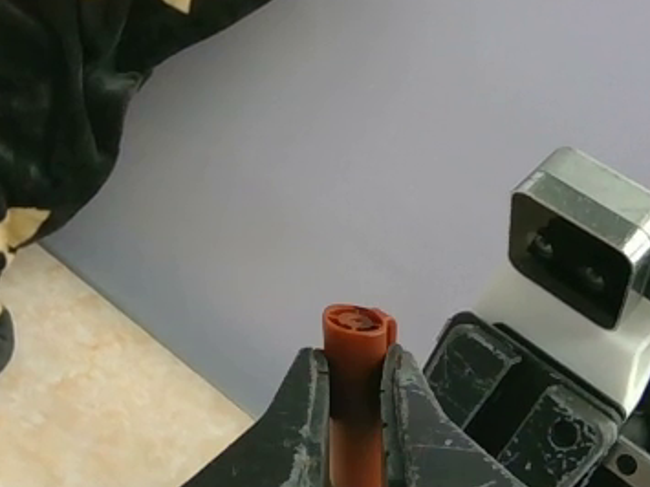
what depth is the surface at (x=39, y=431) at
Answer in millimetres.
661
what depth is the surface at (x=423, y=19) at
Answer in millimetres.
766
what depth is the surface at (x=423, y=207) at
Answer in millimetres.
813
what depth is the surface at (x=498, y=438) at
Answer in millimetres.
230
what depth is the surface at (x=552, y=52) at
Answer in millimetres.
746
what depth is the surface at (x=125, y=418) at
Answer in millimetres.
738
